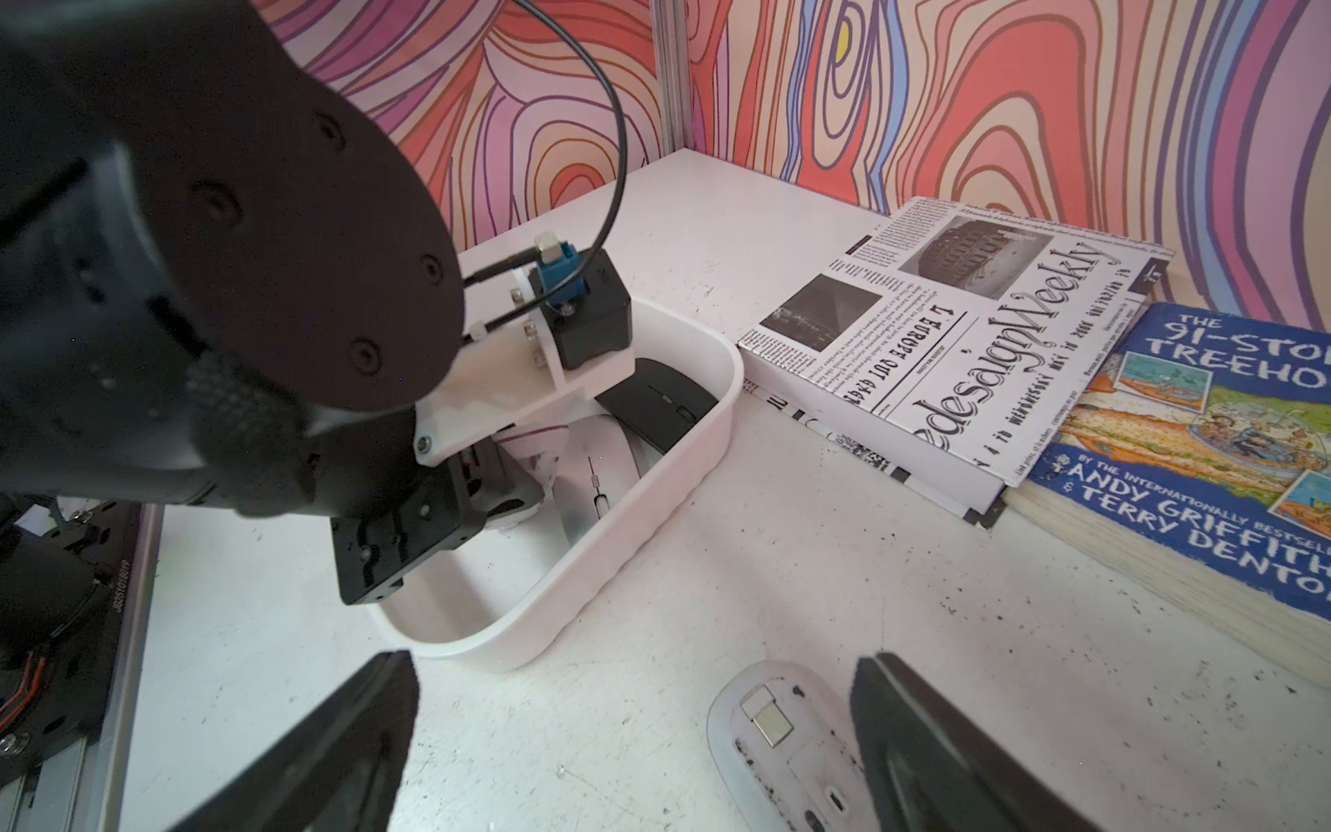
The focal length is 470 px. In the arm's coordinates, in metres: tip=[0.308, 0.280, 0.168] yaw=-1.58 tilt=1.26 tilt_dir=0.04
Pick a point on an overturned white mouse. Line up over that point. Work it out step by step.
Overturned white mouse: pixel (787, 749)
Where the gripper would land: (688, 811)
Offset right in the image ≈ 0.047 m
Offset up in the image ≈ 0.020 m
Image right, in the arm's axes = (cos(yaw), sin(yaw)) = (cos(-1.58), sin(-1.58)) = (-0.009, -1.000)
Image up, in the arm's axes = (-sin(yaw), cos(yaw)) = (1.000, -0.009)
Move = offset right · image right + offset up · image up = 0.047 · (-0.009, -1.000) + 0.020 · (1.000, -0.009) = (0.020, -0.047) m
New position = tip + move = (0.308, 0.280) + (0.020, -0.047) = (0.328, 0.233) m
Distance to move = √(0.020² + (-0.047)²) = 0.051 m
Lined up to begin with (within 0.02 m)? 0.051 ≥ 0.02, so no
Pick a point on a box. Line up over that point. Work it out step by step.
Box: pixel (644, 527)
Where the gripper would land: (688, 811)
Offset right in the image ≈ -0.018 m
Offset up in the image ≈ 0.121 m
Image right, in the arm's axes = (cos(yaw), sin(yaw)) = (cos(-1.58), sin(-1.58)) = (-0.009, -1.000)
Image up, in the arm's axes = (-sin(yaw), cos(yaw)) = (1.000, -0.009)
Move = offset right · image right + offset up · image up = -0.018 · (-0.009, -1.000) + 0.121 · (1.000, -0.009) = (0.121, 0.017) m
New position = tip + move = (0.308, 0.280) + (0.121, 0.017) = (0.429, 0.297) m
Distance to move = √(0.121² + 0.017²) = 0.122 m
Lined up to begin with (within 0.02 m)? 0.122 ≥ 0.02, so no
